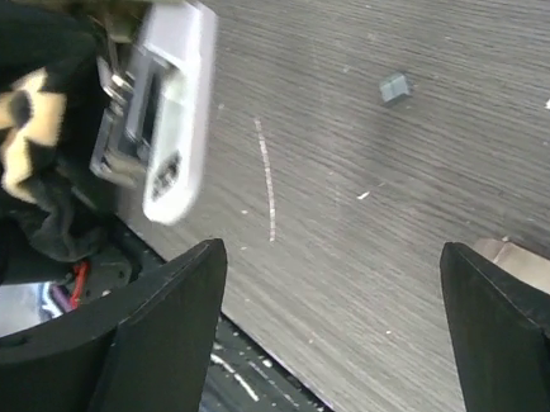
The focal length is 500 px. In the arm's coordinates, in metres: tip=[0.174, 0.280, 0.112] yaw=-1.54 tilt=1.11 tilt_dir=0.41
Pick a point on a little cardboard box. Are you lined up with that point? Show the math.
Little cardboard box: pixel (549, 278)
Where the gripper would land if it went straight down: (467, 251)
Gap right in the picture ≈ 0.037 m
Gap up in the picture ≈ -0.011 m
Picture right, in the arm's axes = (cos(yaw), sin(yaw)) = (cos(-1.54), sin(-1.54)) = (0.031, -1.000)
Picture up, in the arm's axes = (-sin(yaw), cos(yaw)) = (1.000, 0.031)
Move = gap right * picture right + gap up * picture up = 0.037 * (0.031, -1.000) + (-0.011) * (1.000, 0.031) = (-0.010, -0.037) m
Goal = tip + move = (0.174, 0.280) + (-0.010, -0.037) = (0.164, 0.243) m
Distance to move = sqrt((-0.010)^2 + (-0.037)^2) = 0.038 m
Lined up (within 0.02 m)? 0.038 >= 0.02, so no
